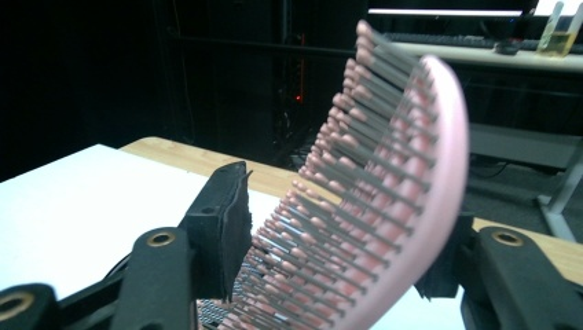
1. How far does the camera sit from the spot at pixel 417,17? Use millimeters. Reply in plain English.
The depth of the spot at pixel 417,17 is 1322 millimeters.
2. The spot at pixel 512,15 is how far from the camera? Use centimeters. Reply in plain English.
Measured from the camera, the spot at pixel 512,15 is 116.0 centimeters away.
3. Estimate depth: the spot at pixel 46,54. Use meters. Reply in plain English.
In camera coordinates, the spot at pixel 46,54 has a depth of 0.985 meters.
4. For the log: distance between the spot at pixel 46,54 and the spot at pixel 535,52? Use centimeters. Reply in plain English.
The real-world distance between the spot at pixel 46,54 and the spot at pixel 535,52 is approximately 166.5 centimeters.
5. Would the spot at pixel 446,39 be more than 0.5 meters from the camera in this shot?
Yes
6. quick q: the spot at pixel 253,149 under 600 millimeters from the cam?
No
